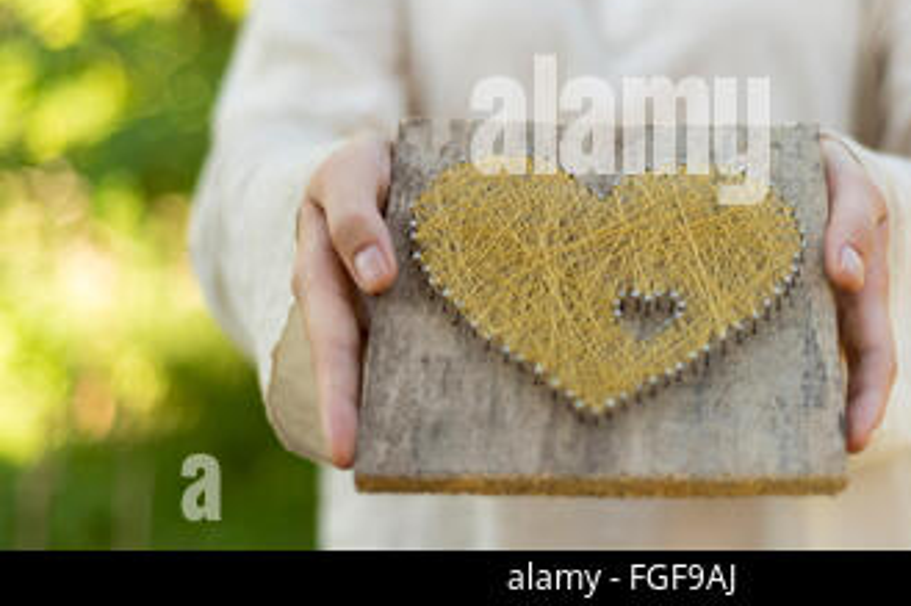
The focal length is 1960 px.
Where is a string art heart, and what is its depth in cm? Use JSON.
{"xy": [605, 272], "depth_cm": 82.7}
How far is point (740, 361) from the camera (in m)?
0.805
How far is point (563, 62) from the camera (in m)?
1.019
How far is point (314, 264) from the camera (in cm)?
83.5
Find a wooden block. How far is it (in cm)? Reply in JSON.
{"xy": [621, 452], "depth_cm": 77.8}
